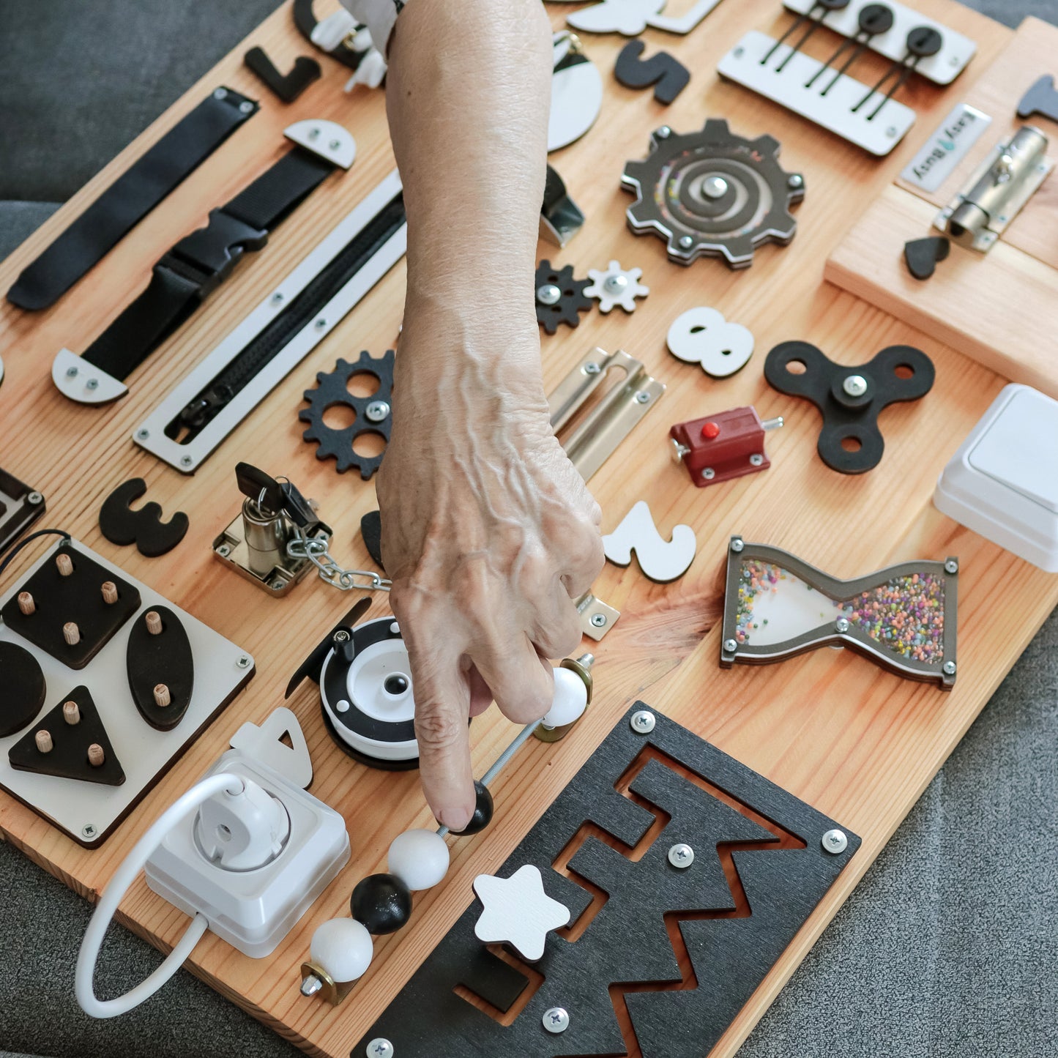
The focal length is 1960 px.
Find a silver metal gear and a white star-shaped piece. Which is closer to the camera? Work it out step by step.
Silver metal gear: pixel (712, 192), depth ≈ 102.3 cm
White star-shaped piece: pixel (518, 911), depth ≈ 83.1 cm
Comparison: 83.1 < 102.3
Answer: white star-shaped piece
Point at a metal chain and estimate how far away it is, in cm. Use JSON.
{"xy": [332, 566], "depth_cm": 92.3}
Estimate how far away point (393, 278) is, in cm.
101.3
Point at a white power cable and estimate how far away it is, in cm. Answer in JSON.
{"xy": [118, 894], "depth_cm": 74.7}
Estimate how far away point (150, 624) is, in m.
0.900
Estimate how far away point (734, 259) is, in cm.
100.8
